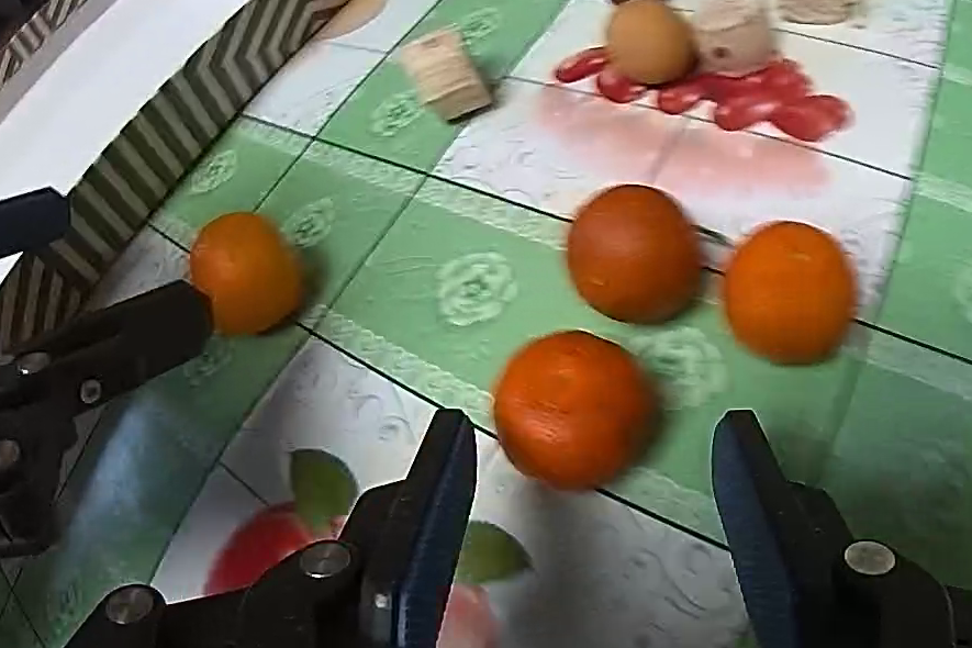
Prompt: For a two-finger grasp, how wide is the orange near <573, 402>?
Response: roughly 3cm

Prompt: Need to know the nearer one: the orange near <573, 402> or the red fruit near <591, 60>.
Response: the orange

